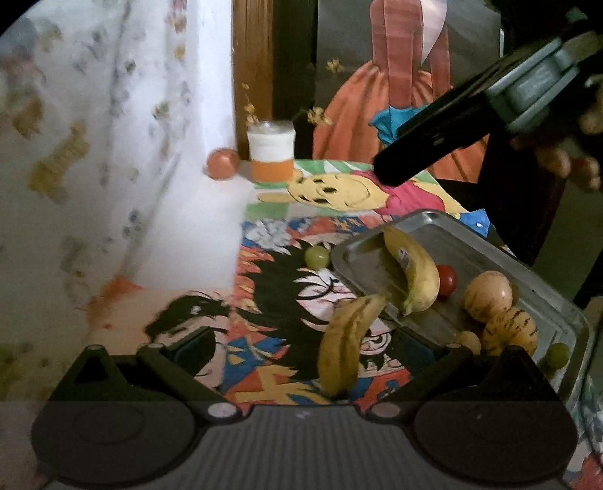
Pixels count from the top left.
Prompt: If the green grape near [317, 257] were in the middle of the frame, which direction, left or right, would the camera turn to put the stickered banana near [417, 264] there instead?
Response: right

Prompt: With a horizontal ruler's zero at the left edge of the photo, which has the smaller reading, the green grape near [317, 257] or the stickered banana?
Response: the green grape

